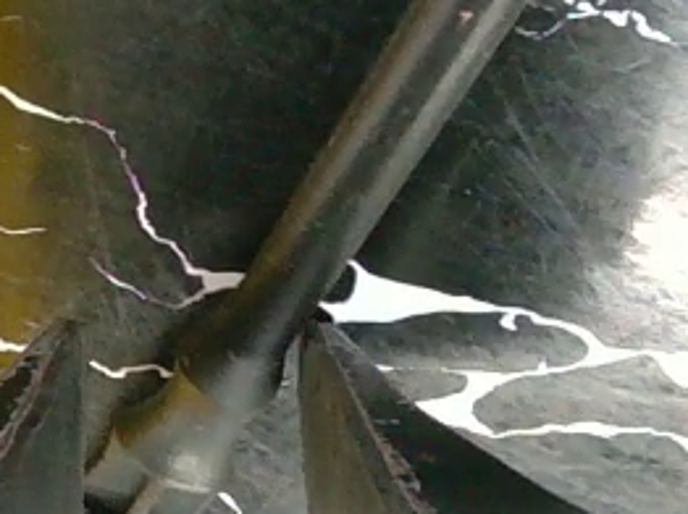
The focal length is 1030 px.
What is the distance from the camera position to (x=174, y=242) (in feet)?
0.482

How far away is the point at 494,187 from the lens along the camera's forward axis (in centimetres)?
13.3

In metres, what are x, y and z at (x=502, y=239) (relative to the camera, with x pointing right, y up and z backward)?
(0.020, 0.002, -0.137)

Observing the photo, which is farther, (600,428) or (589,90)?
(600,428)

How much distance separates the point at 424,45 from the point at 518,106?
0.058 ft

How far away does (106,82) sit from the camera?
0.134 m

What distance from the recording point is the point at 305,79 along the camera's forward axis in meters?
0.129

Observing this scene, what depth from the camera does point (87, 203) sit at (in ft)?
0.479

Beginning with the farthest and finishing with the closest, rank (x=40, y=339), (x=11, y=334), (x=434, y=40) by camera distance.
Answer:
(x=11, y=334), (x=40, y=339), (x=434, y=40)

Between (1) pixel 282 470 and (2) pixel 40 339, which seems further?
(1) pixel 282 470

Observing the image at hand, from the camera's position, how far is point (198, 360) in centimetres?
15.2

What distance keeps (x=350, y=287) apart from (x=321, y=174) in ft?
0.072

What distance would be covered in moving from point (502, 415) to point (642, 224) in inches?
1.46

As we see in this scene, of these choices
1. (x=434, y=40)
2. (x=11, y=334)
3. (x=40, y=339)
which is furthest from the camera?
(x=11, y=334)

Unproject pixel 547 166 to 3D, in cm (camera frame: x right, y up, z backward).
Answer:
(2.4, 1.1, -13.0)

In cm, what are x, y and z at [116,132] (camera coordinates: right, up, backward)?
(-3.1, 1.7, -13.9)

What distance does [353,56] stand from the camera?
0.126 meters

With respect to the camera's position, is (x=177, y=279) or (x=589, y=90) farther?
(x=177, y=279)

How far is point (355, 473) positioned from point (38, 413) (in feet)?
0.111

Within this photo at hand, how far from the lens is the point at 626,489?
15.6 centimetres

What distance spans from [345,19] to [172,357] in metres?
0.063

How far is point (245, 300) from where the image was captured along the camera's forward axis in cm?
14.4

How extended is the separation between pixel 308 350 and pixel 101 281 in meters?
0.037
